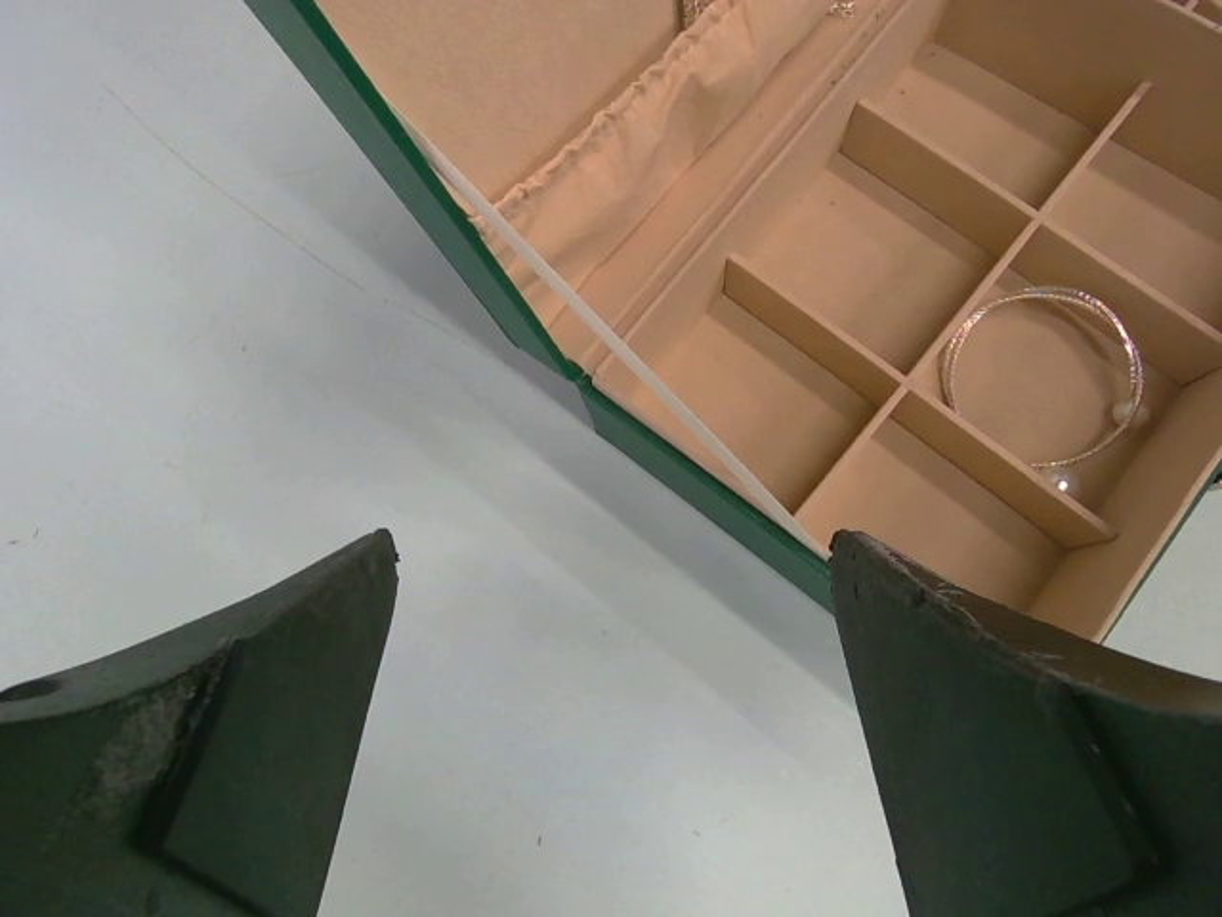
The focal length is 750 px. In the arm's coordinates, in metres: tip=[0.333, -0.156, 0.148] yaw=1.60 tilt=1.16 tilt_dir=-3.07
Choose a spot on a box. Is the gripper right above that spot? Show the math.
Box: pixel (783, 190)
Going straight down, the gripper lands at: (652, 608)
Error right in the picture ~ 0.054 m
Error up in the picture ~ 0.148 m
Picture right, in the arm's axes = (cos(yaw), sin(yaw)) = (cos(1.60), sin(1.60)) = (-0.029, 1.000)
Picture up, in the arm's axes = (-sin(yaw), cos(yaw)) = (-1.000, -0.029)
Move = error right * picture right + error up * picture up = 0.054 * (-0.029, 1.000) + 0.148 * (-1.000, -0.029) = (-0.150, 0.050) m
New position = tip + move = (0.333, -0.156) + (-0.150, 0.050) = (0.183, -0.106) m
Distance to move = sqrt((-0.150)**2 + 0.050**2) = 0.158 m
Lined up (within 0.02 m)? 0.158 >= 0.02, so no
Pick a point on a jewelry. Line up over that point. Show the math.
Jewelry: pixel (1131, 411)
Going straight down, the gripper lands at: (652, 608)
Error right in the picture ~ 0.176 m
Error up in the picture ~ 0.066 m
Picture right, in the arm's axes = (cos(yaw), sin(yaw)) = (cos(1.60), sin(1.60)) = (-0.029, 1.000)
Picture up, in the arm's axes = (-sin(yaw), cos(yaw)) = (-1.000, -0.029)
Move = error right * picture right + error up * picture up = 0.176 * (-0.029, 1.000) + 0.066 * (-1.000, -0.029) = (-0.071, 0.174) m
New position = tip + move = (0.333, -0.156) + (-0.071, 0.174) = (0.262, 0.018) m
Distance to move = sqrt((-0.071)**2 + 0.174**2) = 0.188 m
Lined up before moving (within 0.02 m)? 0.188 >= 0.02, so no
